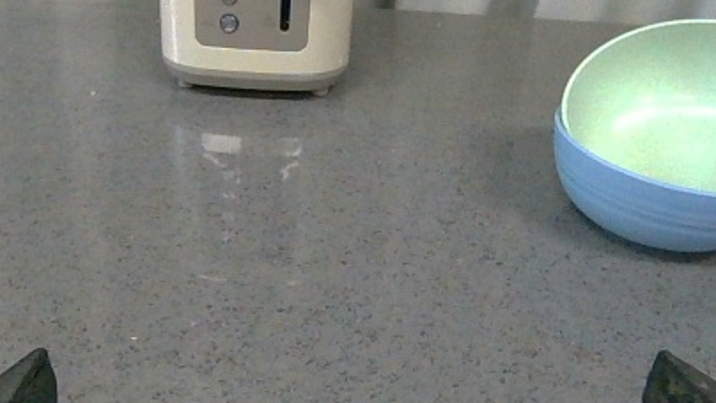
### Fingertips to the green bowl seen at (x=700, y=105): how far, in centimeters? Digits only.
42.0

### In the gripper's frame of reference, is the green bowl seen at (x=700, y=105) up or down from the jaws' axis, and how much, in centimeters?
8.0 down

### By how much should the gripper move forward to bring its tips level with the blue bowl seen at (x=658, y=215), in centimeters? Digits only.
23.2

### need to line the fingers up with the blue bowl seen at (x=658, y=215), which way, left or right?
right

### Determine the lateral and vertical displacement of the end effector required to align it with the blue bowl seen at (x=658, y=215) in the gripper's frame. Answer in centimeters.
18.3 right; 10.3 down

